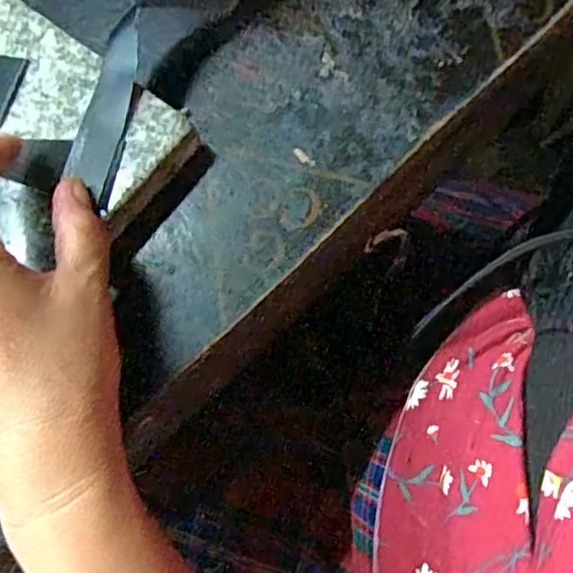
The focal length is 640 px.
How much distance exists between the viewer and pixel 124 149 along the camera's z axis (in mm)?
271

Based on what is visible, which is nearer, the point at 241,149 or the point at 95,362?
the point at 95,362

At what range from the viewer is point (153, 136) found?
27.3 cm

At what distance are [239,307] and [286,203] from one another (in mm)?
50

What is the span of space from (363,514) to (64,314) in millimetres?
209

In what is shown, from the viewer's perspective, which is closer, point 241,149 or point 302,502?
point 241,149

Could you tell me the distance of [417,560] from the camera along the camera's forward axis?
0.986 ft

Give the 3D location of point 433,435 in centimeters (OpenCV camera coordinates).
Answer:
(7.2, 7.3, 31.6)

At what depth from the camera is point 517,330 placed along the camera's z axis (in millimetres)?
329

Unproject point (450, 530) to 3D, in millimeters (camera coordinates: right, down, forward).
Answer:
(74, 110, 288)

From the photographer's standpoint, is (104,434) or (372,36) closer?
(104,434)

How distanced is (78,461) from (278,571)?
24.4cm

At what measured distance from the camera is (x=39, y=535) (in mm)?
211

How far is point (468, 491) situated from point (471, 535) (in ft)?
0.06

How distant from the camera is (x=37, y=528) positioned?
0.21 meters

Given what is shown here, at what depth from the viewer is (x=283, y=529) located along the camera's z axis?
0.42m

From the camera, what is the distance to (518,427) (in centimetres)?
29.0

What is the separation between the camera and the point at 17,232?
0.26m

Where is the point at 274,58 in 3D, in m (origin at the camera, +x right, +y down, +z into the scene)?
(-0.006, -0.106, 0.301)

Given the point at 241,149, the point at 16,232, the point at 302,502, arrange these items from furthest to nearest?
the point at 302,502 > the point at 241,149 > the point at 16,232

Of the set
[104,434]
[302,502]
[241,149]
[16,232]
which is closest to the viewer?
[104,434]

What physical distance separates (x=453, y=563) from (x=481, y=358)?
0.322ft

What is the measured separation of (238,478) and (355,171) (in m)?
0.25
